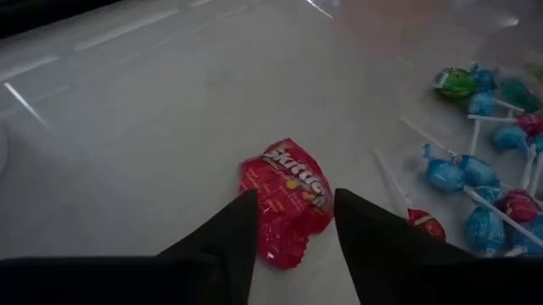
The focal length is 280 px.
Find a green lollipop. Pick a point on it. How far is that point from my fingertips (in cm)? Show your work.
Where the fingertips would meet: at (298, 202), depth: about 11.0 cm
Green lollipop: at (453, 80), depth: about 24.4 cm
Forward = object depth - fingertip depth = 24.4 - 11.0 = 13.4 cm
Right of the fingertips: about 15.1 cm
Down from the fingertips: about -8.5 cm
Straight-line distance = sqrt(forward^2 + right^2 + down^2) = sqrt(13.4^2 + 15.1^2 + (-8.5)^2) = 21.9 cm
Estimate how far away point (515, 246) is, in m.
0.173
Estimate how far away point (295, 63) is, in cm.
24.9
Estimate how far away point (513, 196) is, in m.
0.187
